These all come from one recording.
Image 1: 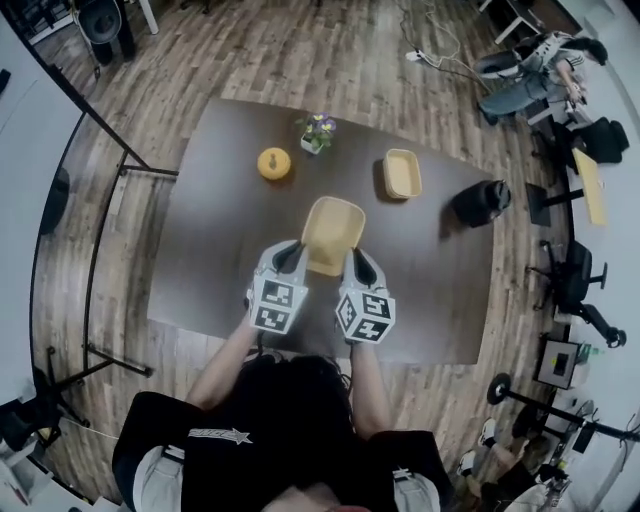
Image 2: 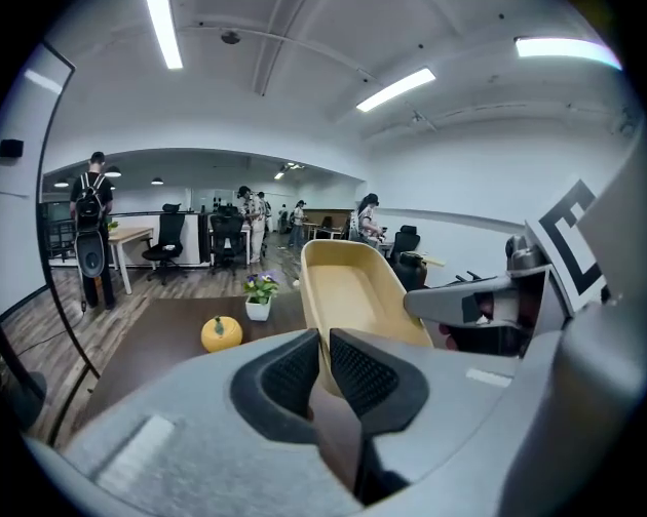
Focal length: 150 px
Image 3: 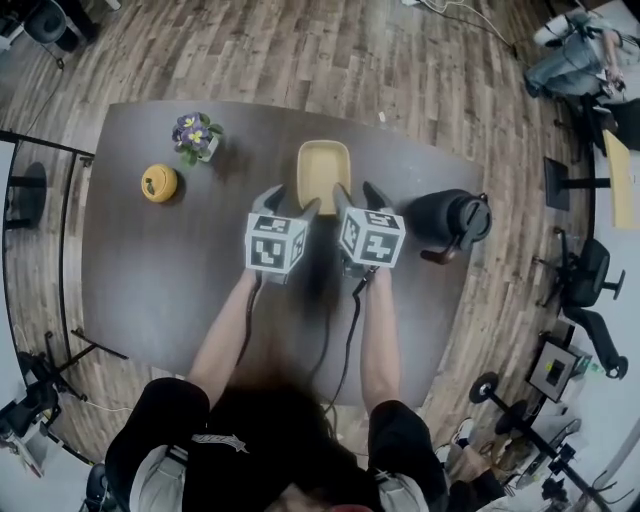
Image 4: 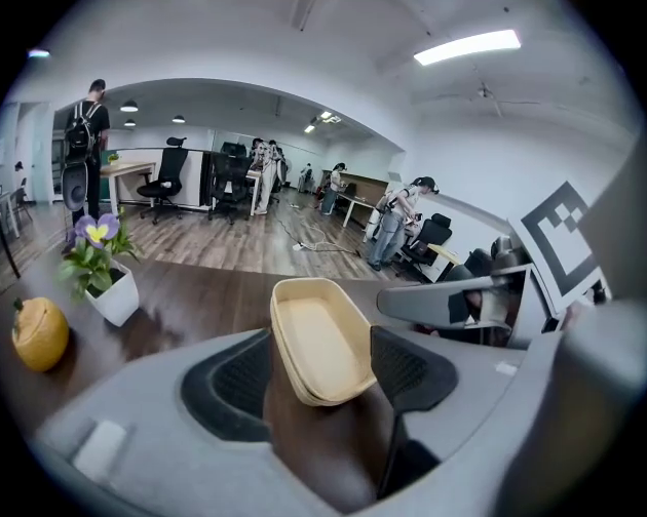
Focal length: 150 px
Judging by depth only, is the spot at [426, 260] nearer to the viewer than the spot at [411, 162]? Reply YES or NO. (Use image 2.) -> YES
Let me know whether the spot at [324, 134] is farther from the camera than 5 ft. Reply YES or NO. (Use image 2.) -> YES
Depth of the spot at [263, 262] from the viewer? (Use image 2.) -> ~10.5 ft
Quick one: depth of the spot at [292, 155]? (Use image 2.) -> ~8.4 ft
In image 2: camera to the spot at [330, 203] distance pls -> ~17.4 ft
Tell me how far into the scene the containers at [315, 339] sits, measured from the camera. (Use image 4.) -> ~0.7 ft
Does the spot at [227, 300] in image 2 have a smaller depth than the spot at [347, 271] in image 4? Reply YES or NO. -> YES
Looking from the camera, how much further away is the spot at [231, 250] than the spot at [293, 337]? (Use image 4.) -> ~4.4 ft
